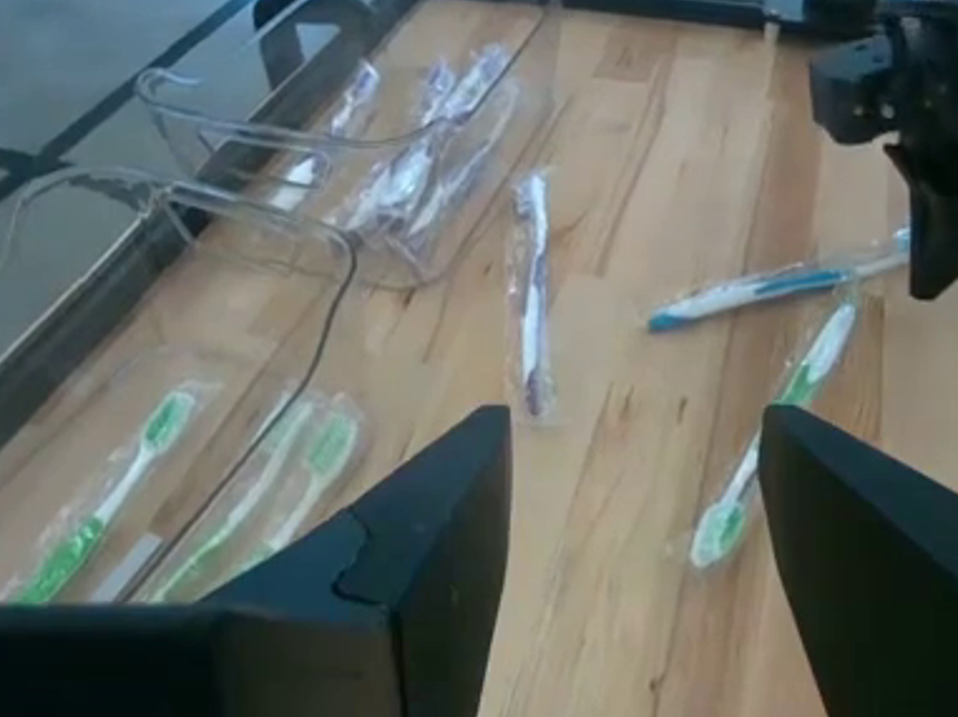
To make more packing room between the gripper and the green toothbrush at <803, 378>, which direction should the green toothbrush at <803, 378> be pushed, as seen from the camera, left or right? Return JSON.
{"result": "right"}
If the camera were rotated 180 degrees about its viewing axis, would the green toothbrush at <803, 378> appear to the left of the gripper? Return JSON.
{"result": "yes"}
